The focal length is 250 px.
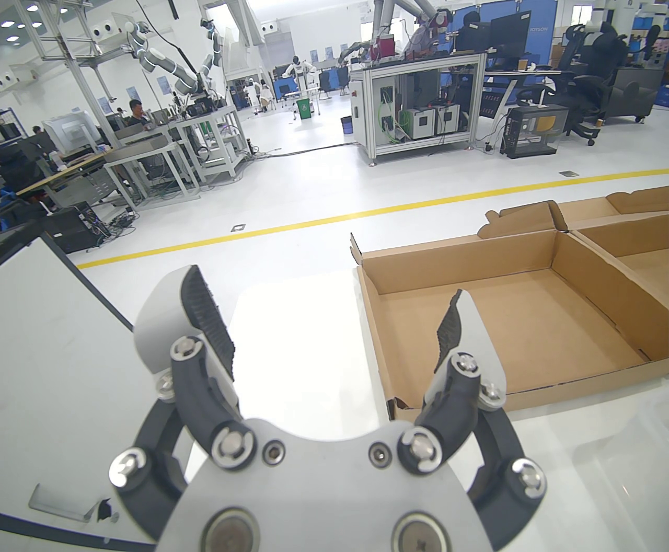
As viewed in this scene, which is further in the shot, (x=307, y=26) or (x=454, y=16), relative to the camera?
(x=307, y=26)

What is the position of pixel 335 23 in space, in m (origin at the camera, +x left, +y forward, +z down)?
(-0.236, 5.158, -5.606)

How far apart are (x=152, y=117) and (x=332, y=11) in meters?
4.677

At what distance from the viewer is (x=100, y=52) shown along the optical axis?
2953 millimetres

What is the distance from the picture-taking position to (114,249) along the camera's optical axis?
7.953 ft

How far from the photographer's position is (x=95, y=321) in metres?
0.464

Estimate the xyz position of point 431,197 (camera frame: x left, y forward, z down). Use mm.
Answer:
(-899, 2090, -684)

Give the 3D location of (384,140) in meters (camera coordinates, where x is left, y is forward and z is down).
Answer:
(-0.686, 2.818, -1.572)

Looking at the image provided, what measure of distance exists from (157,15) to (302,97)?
3.478 m

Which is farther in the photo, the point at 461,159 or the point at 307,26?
the point at 307,26

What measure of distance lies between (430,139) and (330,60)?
15.424 feet

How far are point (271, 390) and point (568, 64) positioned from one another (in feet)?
14.221

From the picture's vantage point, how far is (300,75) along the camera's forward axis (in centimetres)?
592.5

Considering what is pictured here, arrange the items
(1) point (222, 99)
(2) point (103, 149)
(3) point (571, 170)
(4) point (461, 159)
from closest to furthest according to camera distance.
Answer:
(3) point (571, 170)
(4) point (461, 159)
(2) point (103, 149)
(1) point (222, 99)

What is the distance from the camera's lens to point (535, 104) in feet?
8.119

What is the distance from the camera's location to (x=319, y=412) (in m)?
0.298

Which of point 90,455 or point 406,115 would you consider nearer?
point 90,455

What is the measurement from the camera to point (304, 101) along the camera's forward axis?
605.6 cm

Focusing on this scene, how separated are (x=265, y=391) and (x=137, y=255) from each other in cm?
251.9

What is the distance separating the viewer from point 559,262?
0.372 metres

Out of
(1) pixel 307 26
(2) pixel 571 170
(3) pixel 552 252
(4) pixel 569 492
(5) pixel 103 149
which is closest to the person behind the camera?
(4) pixel 569 492

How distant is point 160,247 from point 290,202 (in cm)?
129.2

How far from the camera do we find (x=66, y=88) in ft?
13.769
